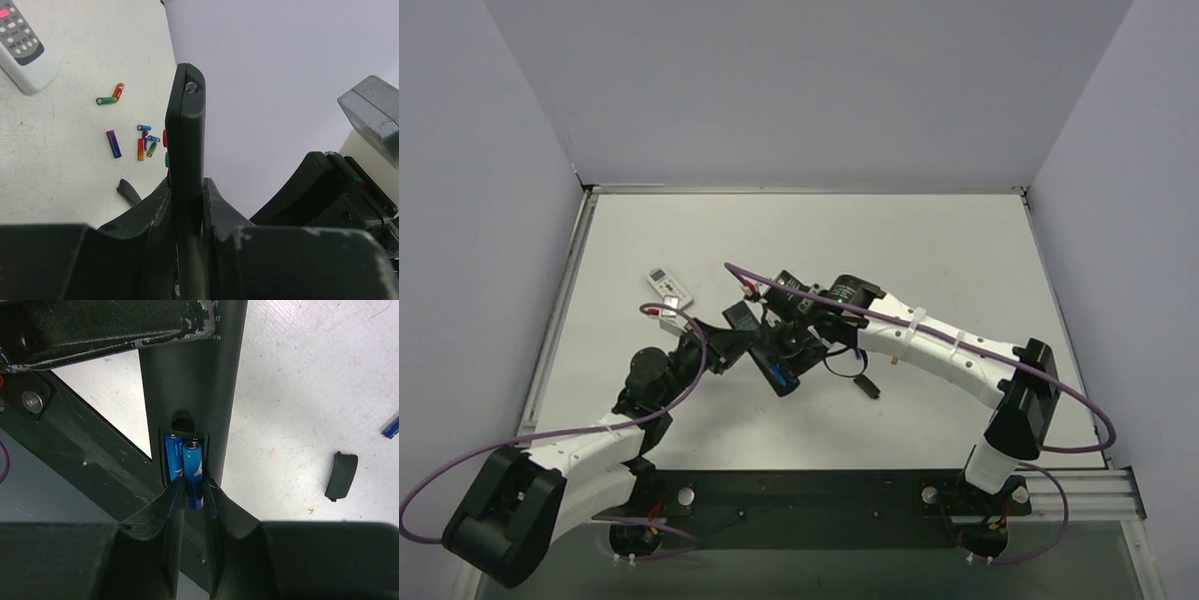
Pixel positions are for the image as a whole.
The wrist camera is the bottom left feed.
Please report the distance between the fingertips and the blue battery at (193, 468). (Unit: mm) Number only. 14
